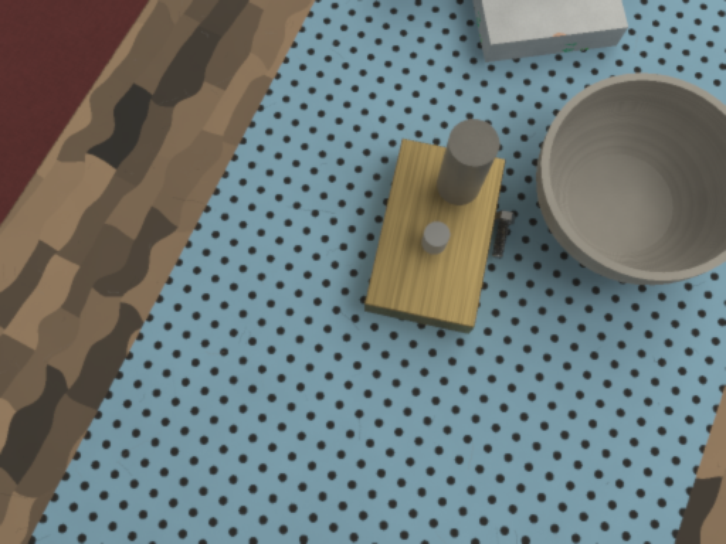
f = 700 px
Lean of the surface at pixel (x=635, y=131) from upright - 42°
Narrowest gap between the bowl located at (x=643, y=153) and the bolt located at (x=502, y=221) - 0.016 metres
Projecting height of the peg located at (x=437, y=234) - 0.015 metres
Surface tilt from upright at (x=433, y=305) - 90°
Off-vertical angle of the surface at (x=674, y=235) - 51°
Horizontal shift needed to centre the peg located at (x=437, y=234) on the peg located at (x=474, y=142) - 0.034 metres
